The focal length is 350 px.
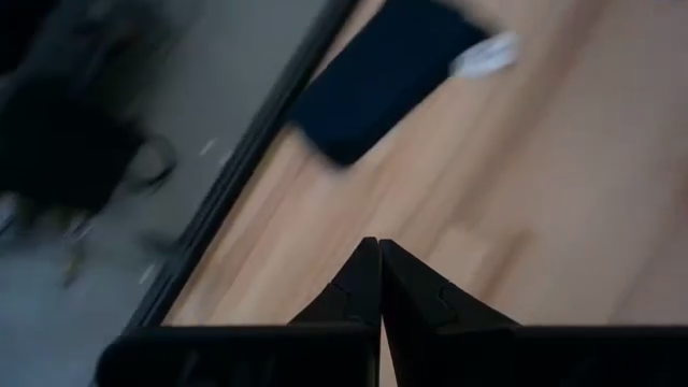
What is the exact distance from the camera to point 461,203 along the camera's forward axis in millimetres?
329

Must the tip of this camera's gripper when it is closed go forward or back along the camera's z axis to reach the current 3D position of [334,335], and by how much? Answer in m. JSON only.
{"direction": "back", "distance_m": 0.075}

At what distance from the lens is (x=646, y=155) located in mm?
276

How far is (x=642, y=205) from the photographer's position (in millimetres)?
268

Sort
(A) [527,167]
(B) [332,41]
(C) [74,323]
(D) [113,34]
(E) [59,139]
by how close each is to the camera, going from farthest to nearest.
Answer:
1. (D) [113,34]
2. (C) [74,323]
3. (E) [59,139]
4. (B) [332,41]
5. (A) [527,167]

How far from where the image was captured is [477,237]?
0.314 metres

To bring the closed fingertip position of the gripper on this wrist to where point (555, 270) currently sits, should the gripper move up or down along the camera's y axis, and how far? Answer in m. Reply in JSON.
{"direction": "down", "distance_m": 0.040}

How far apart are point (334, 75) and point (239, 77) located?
1.693 metres

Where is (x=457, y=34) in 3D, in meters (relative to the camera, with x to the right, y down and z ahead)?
(0.119, -0.173, 0.370)

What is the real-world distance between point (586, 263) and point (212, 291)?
396mm

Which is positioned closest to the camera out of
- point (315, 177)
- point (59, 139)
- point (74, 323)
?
point (315, 177)

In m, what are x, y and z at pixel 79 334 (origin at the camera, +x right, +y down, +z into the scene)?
(-1.443, 0.744, 1.858)

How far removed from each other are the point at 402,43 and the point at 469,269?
10.25 inches

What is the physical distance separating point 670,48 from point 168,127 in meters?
2.248

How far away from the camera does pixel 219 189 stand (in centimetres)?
45.6

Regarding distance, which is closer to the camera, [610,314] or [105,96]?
[610,314]

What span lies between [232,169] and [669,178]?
17.48 inches

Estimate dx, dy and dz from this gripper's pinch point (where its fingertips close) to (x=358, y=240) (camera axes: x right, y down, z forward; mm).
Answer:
(3, 26, 256)

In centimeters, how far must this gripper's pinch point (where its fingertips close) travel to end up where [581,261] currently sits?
24.4

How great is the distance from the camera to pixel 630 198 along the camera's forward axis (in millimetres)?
272

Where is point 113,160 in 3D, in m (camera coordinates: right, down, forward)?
(-1.301, -0.203, 1.927)

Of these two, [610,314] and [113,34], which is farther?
[113,34]

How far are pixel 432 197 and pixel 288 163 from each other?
7.46 inches

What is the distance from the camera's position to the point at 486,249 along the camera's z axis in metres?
0.308

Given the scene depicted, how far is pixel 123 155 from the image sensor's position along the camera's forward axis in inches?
76.93

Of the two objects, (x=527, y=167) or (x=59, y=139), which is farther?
(x=59, y=139)

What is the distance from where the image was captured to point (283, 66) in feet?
5.913
